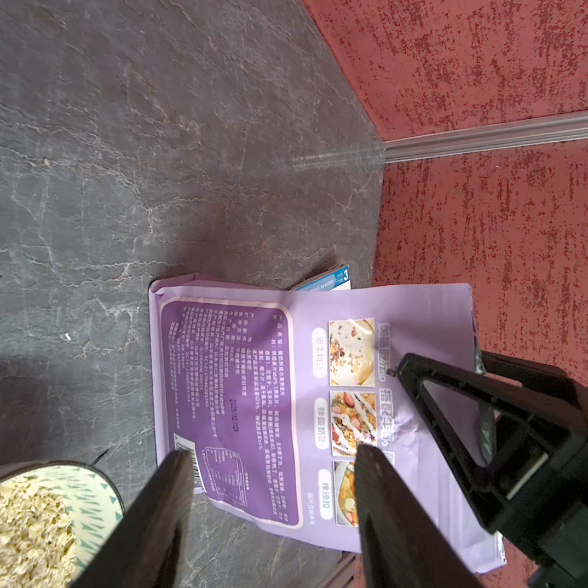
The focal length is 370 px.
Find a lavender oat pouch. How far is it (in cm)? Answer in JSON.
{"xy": [264, 386], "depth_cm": 23.9}
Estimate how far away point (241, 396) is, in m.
0.247
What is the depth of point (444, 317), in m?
0.212
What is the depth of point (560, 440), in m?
0.159
